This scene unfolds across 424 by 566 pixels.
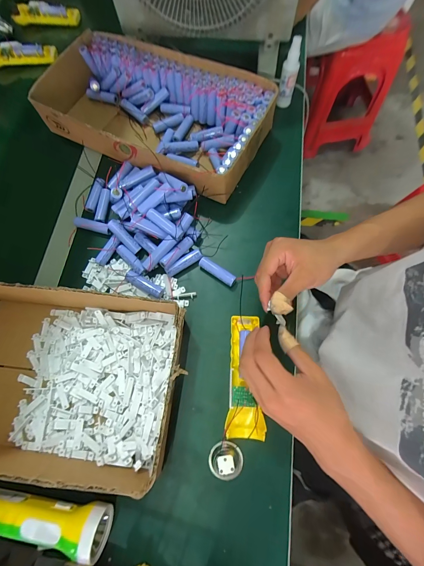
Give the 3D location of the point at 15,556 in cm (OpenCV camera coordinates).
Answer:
(-22.8, 31.7, 30.7)

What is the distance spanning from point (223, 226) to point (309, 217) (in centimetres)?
98.5

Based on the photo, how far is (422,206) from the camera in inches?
14.30

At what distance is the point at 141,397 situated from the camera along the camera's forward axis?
360mm

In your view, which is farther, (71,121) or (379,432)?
(71,121)

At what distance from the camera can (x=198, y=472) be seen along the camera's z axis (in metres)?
0.35

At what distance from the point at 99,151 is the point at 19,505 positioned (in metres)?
0.57

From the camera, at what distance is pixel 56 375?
388mm

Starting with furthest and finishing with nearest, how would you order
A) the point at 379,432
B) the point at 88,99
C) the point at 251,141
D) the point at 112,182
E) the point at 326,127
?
the point at 326,127
the point at 88,99
the point at 112,182
the point at 251,141
the point at 379,432

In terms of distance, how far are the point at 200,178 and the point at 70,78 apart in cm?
37.5

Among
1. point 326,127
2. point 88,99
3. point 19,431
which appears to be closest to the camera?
point 19,431

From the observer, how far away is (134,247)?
17.54 inches

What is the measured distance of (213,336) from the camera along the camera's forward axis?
0.41m

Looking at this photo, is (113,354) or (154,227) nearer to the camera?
(113,354)

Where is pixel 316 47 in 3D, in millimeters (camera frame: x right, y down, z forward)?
(400, -907, 1020)

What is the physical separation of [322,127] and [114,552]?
162.9 cm

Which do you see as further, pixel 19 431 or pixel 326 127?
pixel 326 127

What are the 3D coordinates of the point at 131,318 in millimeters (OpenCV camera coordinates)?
(-120, 53, 396)

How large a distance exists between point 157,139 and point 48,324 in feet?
1.32

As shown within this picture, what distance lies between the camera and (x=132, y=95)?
0.54m

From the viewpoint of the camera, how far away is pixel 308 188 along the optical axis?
1369 millimetres

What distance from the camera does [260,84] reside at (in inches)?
18.65

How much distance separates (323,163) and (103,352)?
4.868 feet
